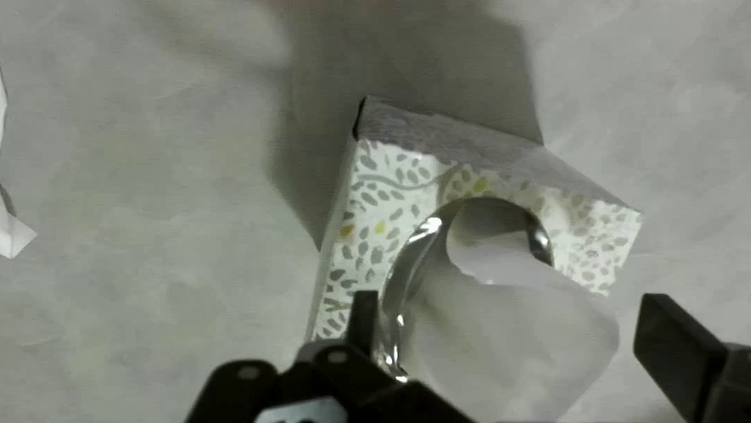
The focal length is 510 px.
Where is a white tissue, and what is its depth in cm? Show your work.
Pixel: (515, 328)
Edge pixels: (426, 275), (587, 387)
Apparent size = sqrt((587 - 426)**2 + (387 - 275)**2) = 196 px
Real size ~ 7.2 cm
Depth = focal length * real size / apparent size = 510 * 7.2 / 196 = 18.7 cm
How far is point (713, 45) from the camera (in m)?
0.297
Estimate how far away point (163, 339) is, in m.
0.360
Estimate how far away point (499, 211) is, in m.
0.189
